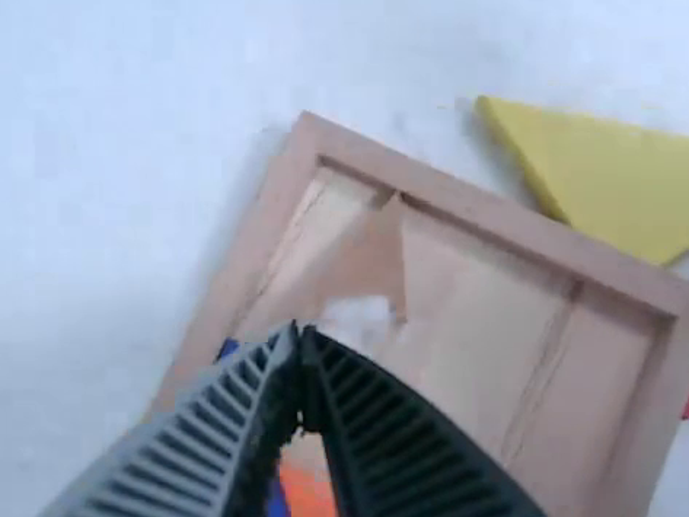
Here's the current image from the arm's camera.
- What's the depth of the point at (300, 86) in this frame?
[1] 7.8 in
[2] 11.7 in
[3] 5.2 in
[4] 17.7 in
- [1] 7.8 in
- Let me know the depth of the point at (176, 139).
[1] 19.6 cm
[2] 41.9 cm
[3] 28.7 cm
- [1] 19.6 cm
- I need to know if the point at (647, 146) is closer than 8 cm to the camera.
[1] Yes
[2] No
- [2] No
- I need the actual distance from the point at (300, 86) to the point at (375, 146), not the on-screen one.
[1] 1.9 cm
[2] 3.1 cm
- [2] 3.1 cm
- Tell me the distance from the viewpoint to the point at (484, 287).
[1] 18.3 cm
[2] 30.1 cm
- [1] 18.3 cm
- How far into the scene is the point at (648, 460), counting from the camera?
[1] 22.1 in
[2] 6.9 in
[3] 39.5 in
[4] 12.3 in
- [2] 6.9 in
